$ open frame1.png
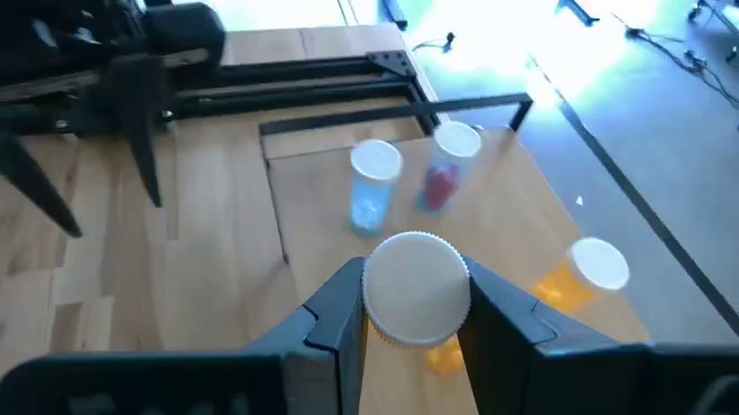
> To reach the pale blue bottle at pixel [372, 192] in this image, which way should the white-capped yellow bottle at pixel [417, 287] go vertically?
Up
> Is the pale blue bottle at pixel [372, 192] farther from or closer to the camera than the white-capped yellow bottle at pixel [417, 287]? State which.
Farther
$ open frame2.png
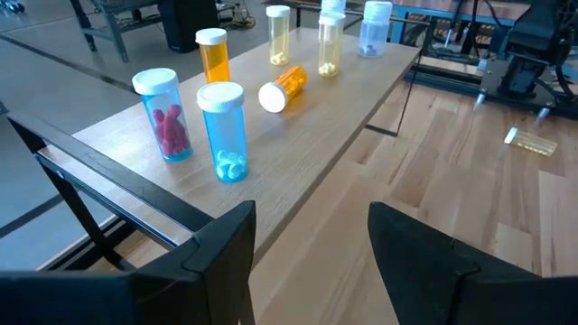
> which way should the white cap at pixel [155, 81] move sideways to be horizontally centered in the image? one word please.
Right
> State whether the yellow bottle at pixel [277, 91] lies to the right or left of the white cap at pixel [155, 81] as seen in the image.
Right
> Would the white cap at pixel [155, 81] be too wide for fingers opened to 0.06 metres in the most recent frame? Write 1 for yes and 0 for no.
0
